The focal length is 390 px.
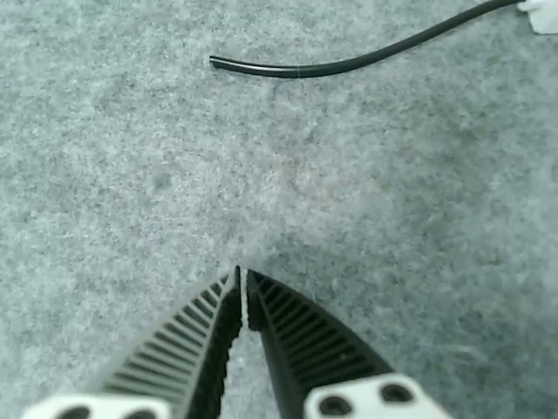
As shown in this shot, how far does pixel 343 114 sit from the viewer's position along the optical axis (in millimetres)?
160

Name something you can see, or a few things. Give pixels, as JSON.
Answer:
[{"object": "black cord", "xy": [349, 63]}]

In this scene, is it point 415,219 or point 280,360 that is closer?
point 280,360

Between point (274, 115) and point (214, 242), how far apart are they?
0.057m

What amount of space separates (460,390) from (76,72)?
0.644ft

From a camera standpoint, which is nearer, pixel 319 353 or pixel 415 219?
pixel 319 353

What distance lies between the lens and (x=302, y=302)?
0.355ft

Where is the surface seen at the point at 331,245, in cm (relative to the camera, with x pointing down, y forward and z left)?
(1.4, 15.1, -2.1)

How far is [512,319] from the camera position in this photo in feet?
0.478

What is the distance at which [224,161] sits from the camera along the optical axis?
15.8 cm

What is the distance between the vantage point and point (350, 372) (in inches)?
3.27

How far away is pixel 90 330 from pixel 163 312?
0.093 ft

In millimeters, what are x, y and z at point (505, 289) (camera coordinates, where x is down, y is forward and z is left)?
(29, 147, -85)

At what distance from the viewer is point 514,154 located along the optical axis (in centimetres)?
15.5

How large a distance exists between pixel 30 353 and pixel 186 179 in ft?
0.289

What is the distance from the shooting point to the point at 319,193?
15.5 cm

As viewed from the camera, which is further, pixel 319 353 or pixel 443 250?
pixel 443 250

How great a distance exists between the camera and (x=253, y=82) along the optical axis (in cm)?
16.3
